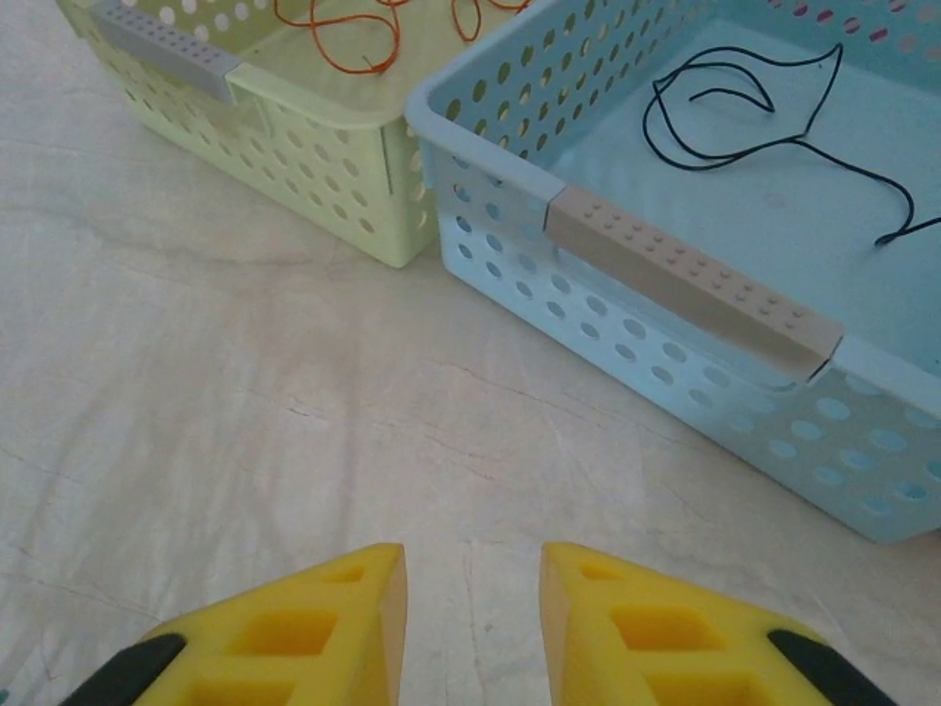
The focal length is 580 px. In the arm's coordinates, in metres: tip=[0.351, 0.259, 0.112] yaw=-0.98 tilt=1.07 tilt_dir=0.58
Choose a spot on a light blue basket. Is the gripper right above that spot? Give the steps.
Light blue basket: pixel (527, 125)
Where the gripper would land: (468, 658)
Offset right in the image ≈ 0.028 m
Offset up in the image ≈ 0.199 m
Image right, in the arm's axes = (cos(yaw), sin(yaw)) = (cos(-0.98), sin(-0.98)) = (0.557, -0.830)
Image up, in the arm's axes = (-sin(yaw), cos(yaw)) = (0.830, 0.557)
Move = offset right * image right + offset up * image up = 0.028 * (0.557, -0.830) + 0.199 * (0.830, 0.557) = (0.181, 0.088) m
Target = tip + move = (0.351, 0.259) + (0.181, 0.088) = (0.532, 0.347) m
Length of the move = sqrt(0.181^2 + 0.088^2) = 0.201 m
Lined up (within 0.02 m)? 0.201 >= 0.02, so no
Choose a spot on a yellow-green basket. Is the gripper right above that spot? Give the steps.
Yellow-green basket: pixel (233, 84)
Where the gripper would land: (468, 658)
Offset right in the image ≈ -0.080 m
Offset up in the image ≈ 0.167 m
Image right, in the arm's axes = (cos(yaw), sin(yaw)) = (cos(-0.98), sin(-0.98)) = (0.557, -0.830)
Image up, in the arm's axes = (-sin(yaw), cos(yaw)) = (0.830, 0.557)
Move = offset right * image right + offset up * image up = -0.080 * (0.557, -0.830) + 0.167 * (0.830, 0.557) = (0.094, 0.159) m
Target = tip + move = (0.351, 0.259) + (0.094, 0.159) = (0.445, 0.418) m
Length of the move = sqrt(0.094^2 + 0.159^2) = 0.185 m
Lined up (within 0.02 m)? 0.185 >= 0.02, so no
